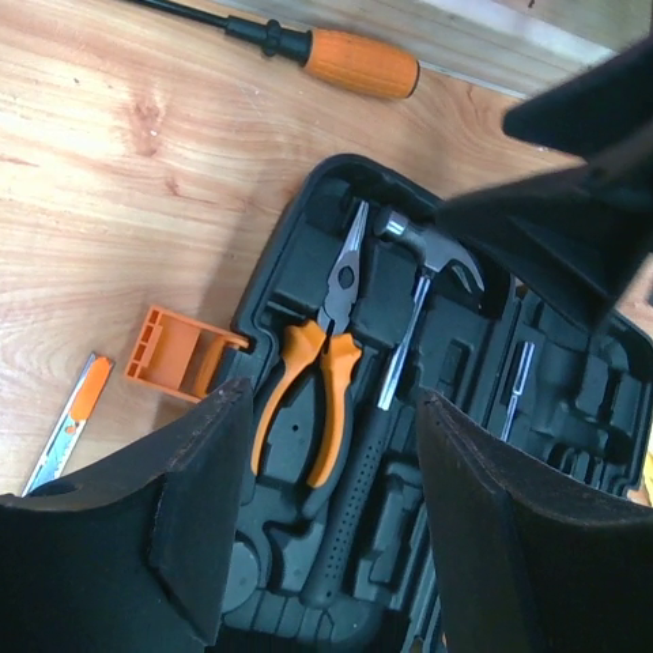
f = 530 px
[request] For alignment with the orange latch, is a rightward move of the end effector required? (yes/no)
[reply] no
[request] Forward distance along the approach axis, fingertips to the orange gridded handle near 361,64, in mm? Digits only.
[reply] 203
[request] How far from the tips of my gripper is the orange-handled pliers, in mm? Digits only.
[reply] 116
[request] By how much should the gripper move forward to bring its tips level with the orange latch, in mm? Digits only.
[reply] 70
